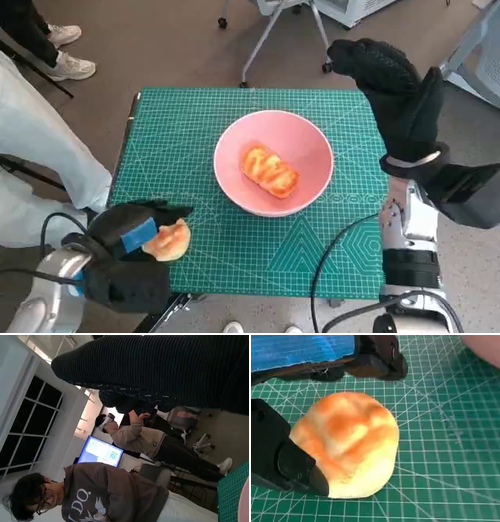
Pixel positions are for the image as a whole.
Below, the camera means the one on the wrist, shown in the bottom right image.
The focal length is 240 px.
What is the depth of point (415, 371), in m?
0.24
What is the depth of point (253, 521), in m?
0.16
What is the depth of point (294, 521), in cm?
16.0
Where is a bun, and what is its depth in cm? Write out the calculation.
Location: (348, 442)
Opposite edges: (322, 398), (382, 487)
Span in pixels = √((382 − 322)² + (487 − 398)²) = 107 px
True span ≈ 7.2 cm
Depth = focal length × true span ÷ span in pixels = 240 × 7.2 ÷ 107 = 16.1 cm
